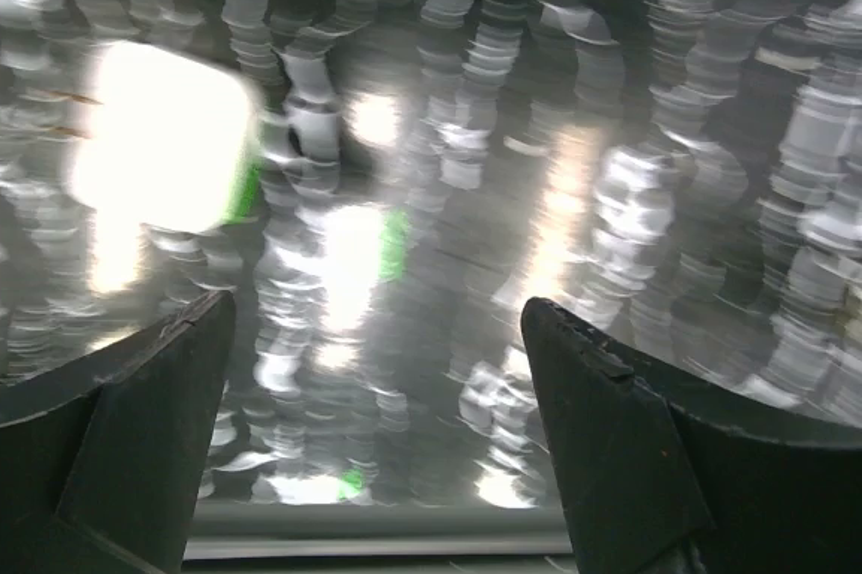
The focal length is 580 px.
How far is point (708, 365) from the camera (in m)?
0.33
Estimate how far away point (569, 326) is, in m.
0.12
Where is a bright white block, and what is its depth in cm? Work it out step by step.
Position in the image: (162, 156)
Opposite edges: (79, 115), (252, 167)
Size in pixels = √((252 - 79)² + (167 - 115)²) = 181 px
Real size ≈ 6.9 cm
Depth = focal length × real size / size in pixels = 580 × 6.9 / 181 = 22.1 cm
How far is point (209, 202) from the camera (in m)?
0.24
